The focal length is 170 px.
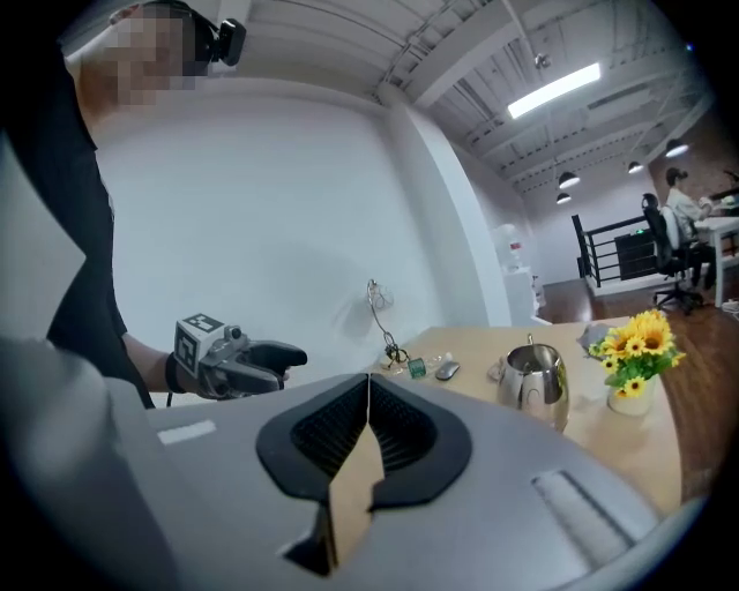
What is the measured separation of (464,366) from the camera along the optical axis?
1.791 ft

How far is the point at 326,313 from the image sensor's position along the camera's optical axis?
0.753 metres

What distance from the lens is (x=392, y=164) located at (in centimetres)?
115.4

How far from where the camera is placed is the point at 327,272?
781 mm

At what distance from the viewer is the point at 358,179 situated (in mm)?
960

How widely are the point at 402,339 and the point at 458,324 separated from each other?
0.560m

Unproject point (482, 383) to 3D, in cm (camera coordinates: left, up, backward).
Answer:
(-32.8, -27.3, -42.5)

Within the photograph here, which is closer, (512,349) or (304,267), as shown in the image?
(512,349)

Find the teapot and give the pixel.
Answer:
(532, 380)

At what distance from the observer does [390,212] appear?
1.056 meters

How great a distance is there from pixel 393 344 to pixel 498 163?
4739 mm

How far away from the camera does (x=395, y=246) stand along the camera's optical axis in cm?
102.9

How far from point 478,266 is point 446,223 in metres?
0.371

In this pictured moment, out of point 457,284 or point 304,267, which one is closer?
point 304,267

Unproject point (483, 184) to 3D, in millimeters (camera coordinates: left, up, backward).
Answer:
(-1933, 1834, -2405)

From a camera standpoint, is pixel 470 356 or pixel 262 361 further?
pixel 470 356

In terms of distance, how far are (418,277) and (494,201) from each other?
111.83 inches

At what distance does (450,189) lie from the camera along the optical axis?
1061 mm
